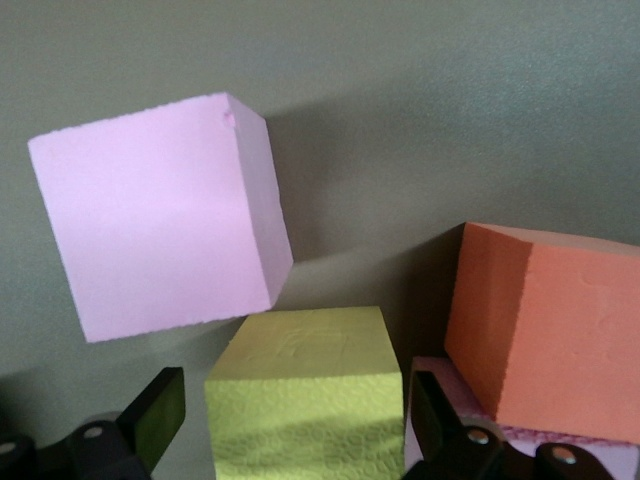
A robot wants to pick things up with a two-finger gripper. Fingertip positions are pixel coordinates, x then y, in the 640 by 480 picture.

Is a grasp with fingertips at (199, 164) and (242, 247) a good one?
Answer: No

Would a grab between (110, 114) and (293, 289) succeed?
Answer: Yes

